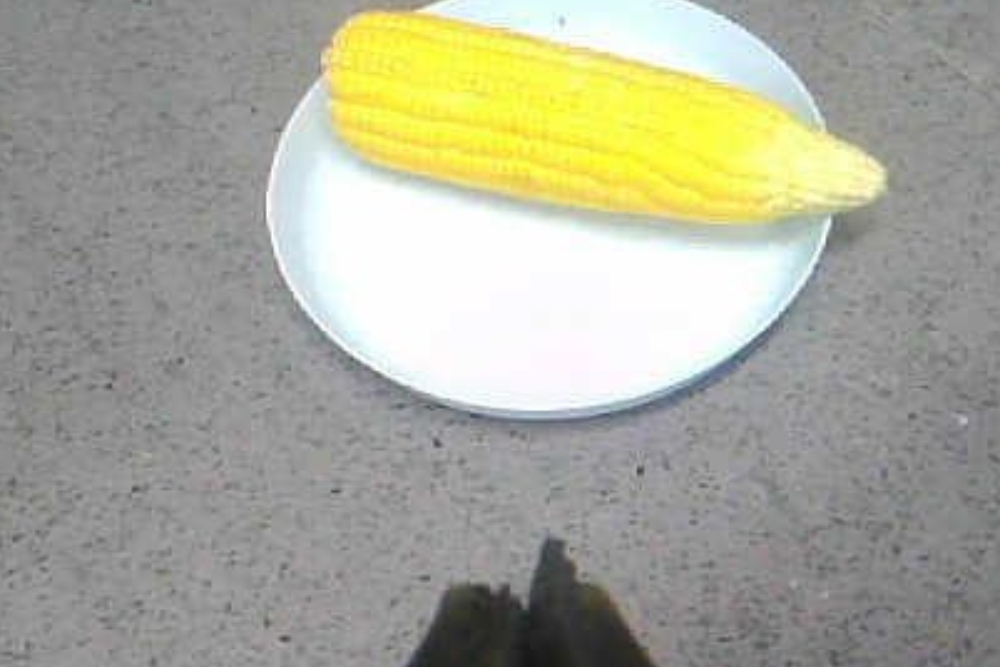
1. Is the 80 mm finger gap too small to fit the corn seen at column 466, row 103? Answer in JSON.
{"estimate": false}
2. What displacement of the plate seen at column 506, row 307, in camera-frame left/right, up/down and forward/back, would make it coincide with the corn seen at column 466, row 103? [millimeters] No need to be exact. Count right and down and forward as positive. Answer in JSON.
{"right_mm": -12, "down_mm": -63, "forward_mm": -8}
